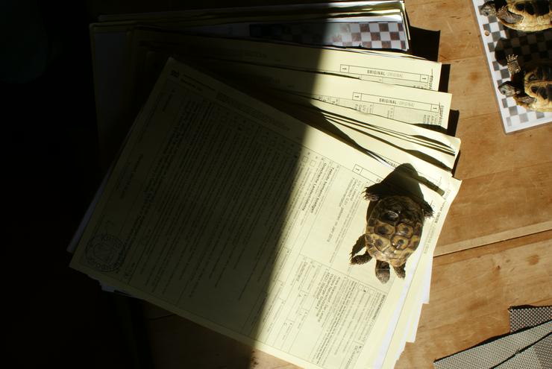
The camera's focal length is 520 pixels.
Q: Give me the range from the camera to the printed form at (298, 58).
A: 49.0 centimeters
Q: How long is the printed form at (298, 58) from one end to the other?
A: 29.3 centimeters
